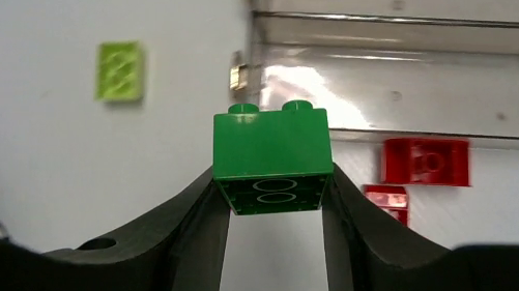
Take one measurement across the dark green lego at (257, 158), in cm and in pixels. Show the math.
Real size ~ 3.2 cm
Edge pixels: (214, 161), (330, 154)
Apparent size = sqrt((330 - 214)**2 + (161 - 154)**2) = 116 px
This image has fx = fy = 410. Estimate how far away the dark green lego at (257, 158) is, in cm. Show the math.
Depth = focal length * real size / apparent size = 410 * 3.2 / 116 = 11.3 cm
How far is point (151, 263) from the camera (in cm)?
6.4
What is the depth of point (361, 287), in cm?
6.7
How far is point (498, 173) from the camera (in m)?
0.316
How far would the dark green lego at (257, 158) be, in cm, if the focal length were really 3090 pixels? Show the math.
Depth = focal length * real size / apparent size = 3090 * 3.2 / 116 = 85.2 cm
